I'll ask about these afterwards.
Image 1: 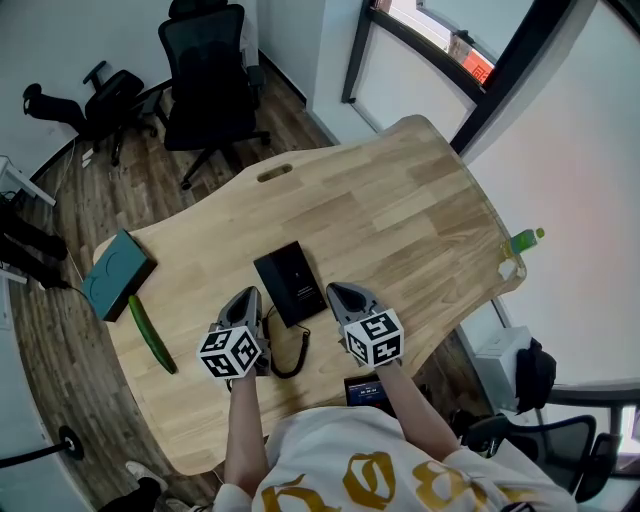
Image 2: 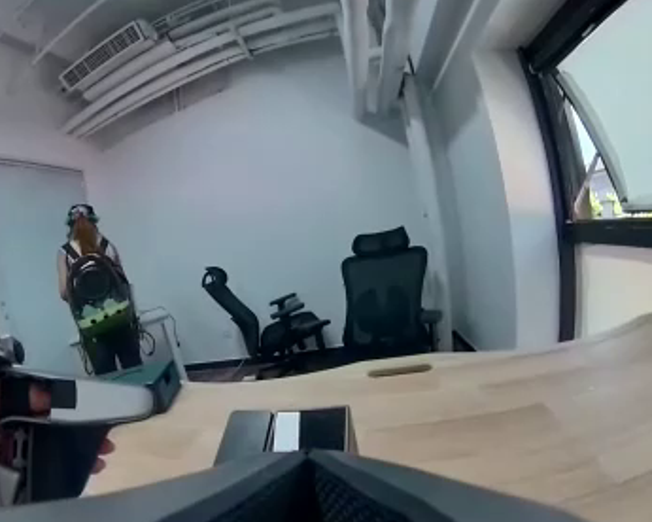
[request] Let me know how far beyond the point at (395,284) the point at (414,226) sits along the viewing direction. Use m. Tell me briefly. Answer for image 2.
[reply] How much farther the point at (414,226) is than the point at (395,284) from the camera: 0.73m.
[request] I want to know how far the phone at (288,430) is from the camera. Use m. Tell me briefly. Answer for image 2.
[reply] In camera coordinates, the phone at (288,430) has a depth of 0.21m.
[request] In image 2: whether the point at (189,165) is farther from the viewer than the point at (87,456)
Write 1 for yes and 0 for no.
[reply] 1
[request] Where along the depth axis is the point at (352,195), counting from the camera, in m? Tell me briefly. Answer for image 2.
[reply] From the lens, the point at (352,195) is about 2.32m away.
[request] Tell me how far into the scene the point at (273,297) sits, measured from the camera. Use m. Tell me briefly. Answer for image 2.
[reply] From the lens, the point at (273,297) is about 2.43m away.
